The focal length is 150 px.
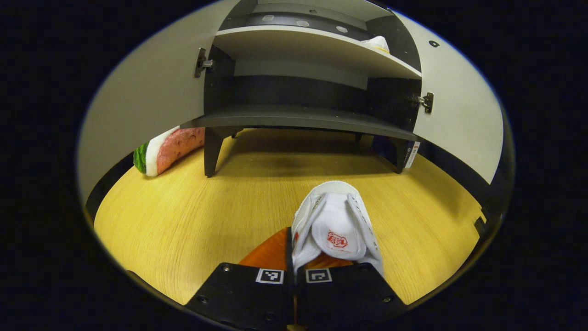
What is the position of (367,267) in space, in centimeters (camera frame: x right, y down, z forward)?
(4.5, 6.9, 6.1)

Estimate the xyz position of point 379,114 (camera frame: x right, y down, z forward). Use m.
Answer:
(0.290, -0.205, 0.407)

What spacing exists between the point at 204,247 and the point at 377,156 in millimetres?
513

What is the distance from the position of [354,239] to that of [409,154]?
393 millimetres

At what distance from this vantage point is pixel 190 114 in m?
0.15

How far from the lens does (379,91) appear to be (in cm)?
37.9

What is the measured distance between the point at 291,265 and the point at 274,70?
51.8cm

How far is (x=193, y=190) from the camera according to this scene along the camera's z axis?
0.699 feet

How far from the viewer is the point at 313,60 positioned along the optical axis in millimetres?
330

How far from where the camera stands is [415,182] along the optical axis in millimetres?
307

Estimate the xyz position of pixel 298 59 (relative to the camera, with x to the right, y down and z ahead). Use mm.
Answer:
(14, -370, 331)

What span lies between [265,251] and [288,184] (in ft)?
0.56

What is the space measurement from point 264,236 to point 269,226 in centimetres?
1.7

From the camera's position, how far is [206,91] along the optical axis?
17.9 centimetres

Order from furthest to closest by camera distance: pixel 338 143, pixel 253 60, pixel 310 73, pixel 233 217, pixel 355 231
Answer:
1. pixel 338 143
2. pixel 310 73
3. pixel 253 60
4. pixel 233 217
5. pixel 355 231

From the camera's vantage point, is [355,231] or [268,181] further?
[268,181]

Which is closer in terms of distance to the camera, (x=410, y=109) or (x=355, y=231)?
(x=355, y=231)

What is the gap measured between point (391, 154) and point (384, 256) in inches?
14.47

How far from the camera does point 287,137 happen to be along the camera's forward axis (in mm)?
502

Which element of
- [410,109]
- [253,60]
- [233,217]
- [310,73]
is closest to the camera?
[233,217]

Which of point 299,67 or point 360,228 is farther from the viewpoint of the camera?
point 299,67

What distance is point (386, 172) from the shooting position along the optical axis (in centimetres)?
33.7

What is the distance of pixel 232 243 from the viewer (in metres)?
0.14
